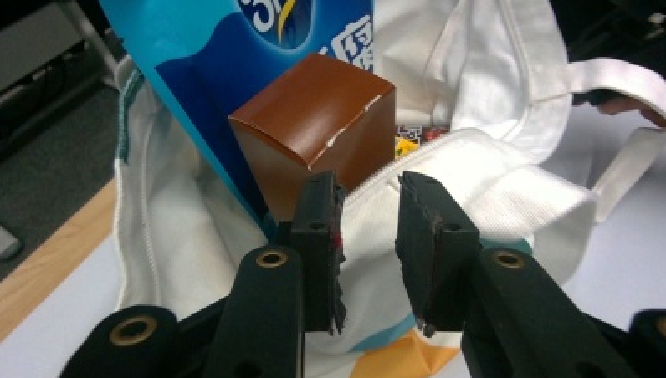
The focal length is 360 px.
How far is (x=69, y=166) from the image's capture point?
1.372 meters

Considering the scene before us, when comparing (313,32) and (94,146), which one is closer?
(313,32)

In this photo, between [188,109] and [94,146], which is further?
[94,146]

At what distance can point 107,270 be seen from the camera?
0.336 m

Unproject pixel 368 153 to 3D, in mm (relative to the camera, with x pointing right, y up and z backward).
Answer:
(17, 17, -170)

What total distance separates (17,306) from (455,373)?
0.398 meters

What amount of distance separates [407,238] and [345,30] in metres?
0.180

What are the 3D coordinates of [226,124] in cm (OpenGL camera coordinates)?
(-5.3, 3.2, -18.2)

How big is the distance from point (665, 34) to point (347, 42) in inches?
7.71

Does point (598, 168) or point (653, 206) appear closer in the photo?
point (653, 206)

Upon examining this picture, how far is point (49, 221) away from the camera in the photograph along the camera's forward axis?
47.85 inches

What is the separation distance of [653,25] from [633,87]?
0.042 m

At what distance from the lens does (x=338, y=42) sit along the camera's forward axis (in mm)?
234

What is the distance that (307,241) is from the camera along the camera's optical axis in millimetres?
77

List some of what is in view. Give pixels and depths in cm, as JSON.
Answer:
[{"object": "brown box", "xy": [315, 116], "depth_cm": 15.2}]

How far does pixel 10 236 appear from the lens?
3.788ft

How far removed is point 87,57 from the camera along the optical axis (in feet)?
6.044

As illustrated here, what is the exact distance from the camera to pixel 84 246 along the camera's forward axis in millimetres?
378
